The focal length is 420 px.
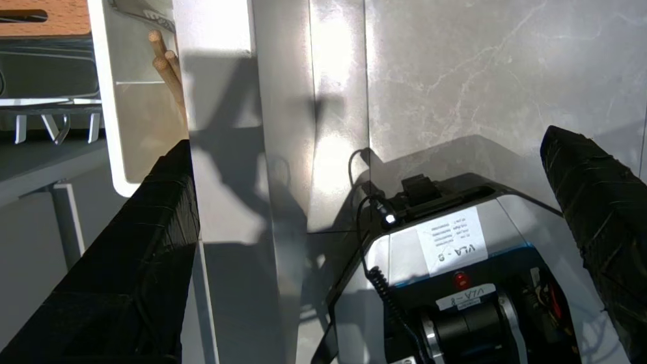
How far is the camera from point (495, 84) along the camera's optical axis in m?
0.802

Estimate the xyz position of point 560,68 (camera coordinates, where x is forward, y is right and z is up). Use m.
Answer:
(0.798, 0.463, 0.221)

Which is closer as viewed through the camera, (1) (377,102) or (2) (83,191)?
(2) (83,191)

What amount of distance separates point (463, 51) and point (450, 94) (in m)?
0.084

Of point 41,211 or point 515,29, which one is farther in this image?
point 515,29

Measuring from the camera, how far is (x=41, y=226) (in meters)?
0.431

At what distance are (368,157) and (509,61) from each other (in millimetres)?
329

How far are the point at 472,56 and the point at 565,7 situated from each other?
0.640 ft

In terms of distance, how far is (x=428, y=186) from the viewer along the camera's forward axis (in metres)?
0.806

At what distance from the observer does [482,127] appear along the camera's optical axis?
83.0 cm

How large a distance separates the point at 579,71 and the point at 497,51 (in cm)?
17.7

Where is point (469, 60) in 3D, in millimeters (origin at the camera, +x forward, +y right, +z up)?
(785, 277, 231)

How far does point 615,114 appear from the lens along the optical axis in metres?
0.838

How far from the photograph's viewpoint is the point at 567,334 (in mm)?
730

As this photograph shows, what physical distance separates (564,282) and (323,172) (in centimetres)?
47.0

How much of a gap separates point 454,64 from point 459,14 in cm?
9.1

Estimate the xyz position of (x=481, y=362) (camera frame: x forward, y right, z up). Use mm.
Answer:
(775, 291, -333)

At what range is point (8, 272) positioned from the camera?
0.385 metres

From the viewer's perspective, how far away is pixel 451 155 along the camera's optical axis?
0.845 meters

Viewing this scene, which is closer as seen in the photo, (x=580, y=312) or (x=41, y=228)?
(x=41, y=228)

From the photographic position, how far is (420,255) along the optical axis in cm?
67.4
